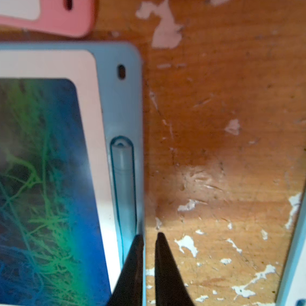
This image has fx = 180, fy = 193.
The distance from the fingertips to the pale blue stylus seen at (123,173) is 4 centimetres.
